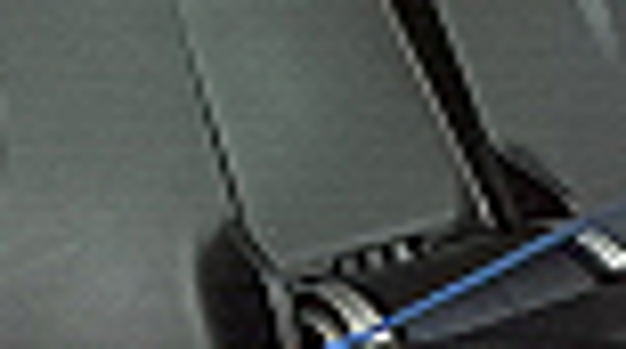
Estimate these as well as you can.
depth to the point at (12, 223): 0.409 meters
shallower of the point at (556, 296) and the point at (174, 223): the point at (556, 296)
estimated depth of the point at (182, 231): 0.438 meters
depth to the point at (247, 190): 0.486 meters
